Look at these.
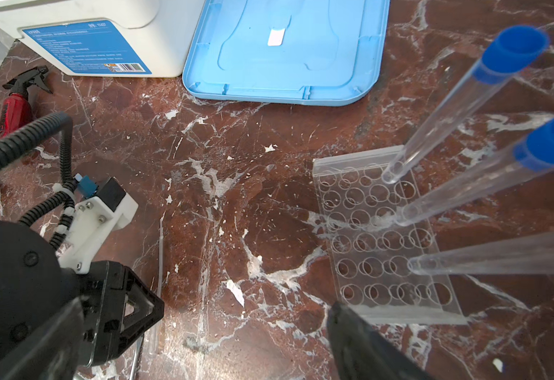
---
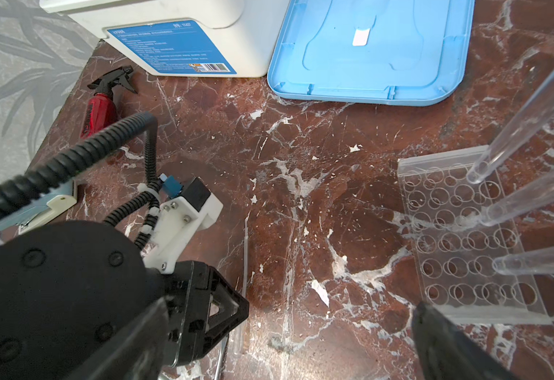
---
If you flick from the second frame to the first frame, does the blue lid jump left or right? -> left
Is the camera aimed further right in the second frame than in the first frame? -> no
